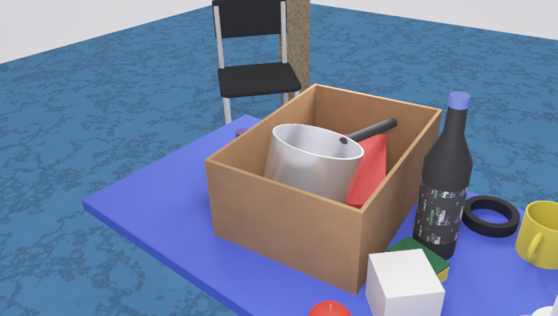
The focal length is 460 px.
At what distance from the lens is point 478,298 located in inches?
29.43

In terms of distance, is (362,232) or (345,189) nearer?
(362,232)

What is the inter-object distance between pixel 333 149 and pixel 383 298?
0.344 meters

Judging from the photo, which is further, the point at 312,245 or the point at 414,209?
the point at 414,209

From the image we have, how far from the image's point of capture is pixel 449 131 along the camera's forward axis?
2.356 ft

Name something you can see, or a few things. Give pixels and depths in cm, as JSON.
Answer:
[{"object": "mug", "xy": [539, 235], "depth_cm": 76.4}, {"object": "bottle", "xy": [445, 182], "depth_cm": 73.7}, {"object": "pot", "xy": [316, 167], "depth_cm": 77.4}]

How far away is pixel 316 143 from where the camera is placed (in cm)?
93.3

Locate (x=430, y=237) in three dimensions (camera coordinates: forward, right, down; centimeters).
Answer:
(80.0, 26.0, 13.7)

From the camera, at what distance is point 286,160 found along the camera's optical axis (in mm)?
791

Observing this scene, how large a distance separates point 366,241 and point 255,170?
31.4 centimetres

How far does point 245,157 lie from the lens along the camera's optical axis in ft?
2.996

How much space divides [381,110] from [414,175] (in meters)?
0.194

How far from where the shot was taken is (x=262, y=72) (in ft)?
8.829

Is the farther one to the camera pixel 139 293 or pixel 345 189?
pixel 139 293

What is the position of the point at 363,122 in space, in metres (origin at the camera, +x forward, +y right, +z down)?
(1.067, 0.194, -0.082)

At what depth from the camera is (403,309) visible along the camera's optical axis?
658mm

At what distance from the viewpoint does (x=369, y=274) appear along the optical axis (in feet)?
2.374

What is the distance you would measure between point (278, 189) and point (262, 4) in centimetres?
210.1
